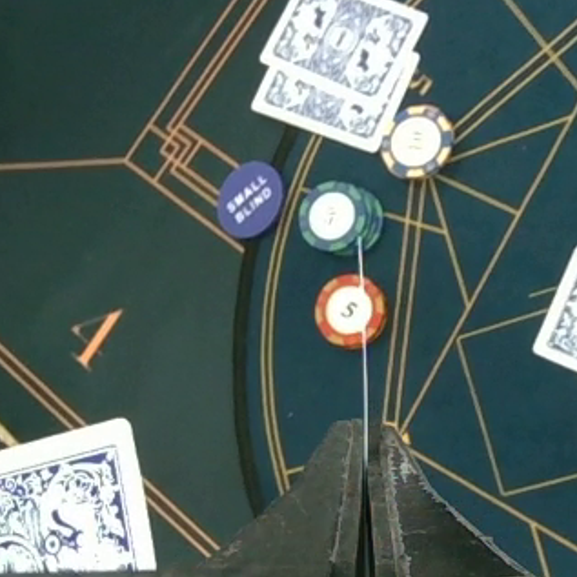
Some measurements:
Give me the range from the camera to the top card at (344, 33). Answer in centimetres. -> About 47.3cm from the camera.
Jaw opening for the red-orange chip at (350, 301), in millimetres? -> Just about 40mm.
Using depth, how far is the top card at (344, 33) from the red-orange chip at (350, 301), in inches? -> About 6.5in.
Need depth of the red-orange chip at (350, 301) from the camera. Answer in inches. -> Roughly 17.5in.
